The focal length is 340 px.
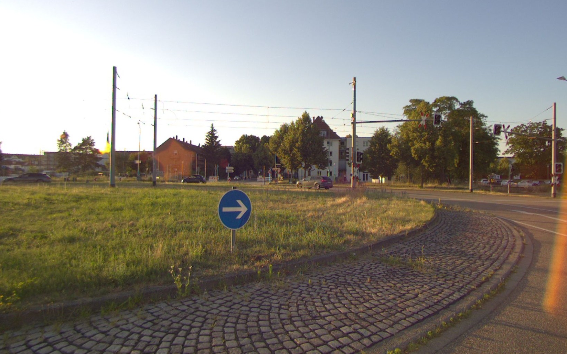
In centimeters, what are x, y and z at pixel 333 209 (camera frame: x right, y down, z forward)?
(166, 103, 1141)

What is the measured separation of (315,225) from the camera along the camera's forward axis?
7.45 meters

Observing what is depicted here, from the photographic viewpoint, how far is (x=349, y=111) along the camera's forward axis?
86.7ft

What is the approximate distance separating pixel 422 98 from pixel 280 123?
27656 millimetres

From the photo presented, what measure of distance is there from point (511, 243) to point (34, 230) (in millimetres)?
9389

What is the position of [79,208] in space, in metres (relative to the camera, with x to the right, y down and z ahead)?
(-5.47, 0.81, 8.97)

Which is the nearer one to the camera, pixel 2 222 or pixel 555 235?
pixel 2 222

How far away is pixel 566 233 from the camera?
9.06 m

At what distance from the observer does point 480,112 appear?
197 ft

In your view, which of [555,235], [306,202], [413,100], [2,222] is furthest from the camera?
[413,100]

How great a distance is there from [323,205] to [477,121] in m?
46.5

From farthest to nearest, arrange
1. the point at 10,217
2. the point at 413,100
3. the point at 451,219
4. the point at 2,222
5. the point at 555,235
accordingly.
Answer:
the point at 413,100 > the point at 451,219 > the point at 555,235 > the point at 10,217 > the point at 2,222

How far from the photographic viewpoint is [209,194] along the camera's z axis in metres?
14.9

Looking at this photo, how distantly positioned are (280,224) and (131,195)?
774 centimetres

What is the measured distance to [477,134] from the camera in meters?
57.7

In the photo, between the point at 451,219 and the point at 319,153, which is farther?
the point at 319,153

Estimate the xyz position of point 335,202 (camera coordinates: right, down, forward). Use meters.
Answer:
(2.15, 1.00, 14.15)

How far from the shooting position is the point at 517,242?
24.4 ft

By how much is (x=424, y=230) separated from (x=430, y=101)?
156ft

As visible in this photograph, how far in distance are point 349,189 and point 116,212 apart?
16181 millimetres

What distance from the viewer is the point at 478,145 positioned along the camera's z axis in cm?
6018

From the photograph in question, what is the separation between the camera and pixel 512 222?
35.6 feet

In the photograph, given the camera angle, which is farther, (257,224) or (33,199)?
(33,199)
